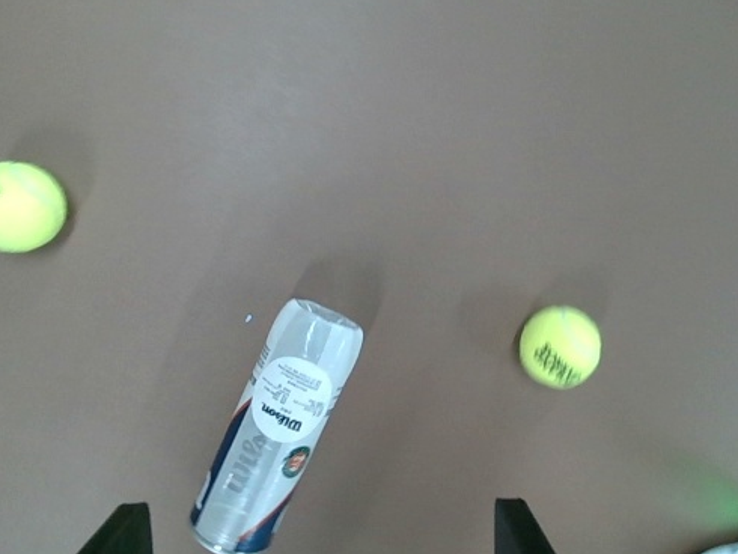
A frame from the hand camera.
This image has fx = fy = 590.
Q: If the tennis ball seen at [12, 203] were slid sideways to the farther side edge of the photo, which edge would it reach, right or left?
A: Right.
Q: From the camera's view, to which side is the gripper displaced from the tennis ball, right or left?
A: Right.
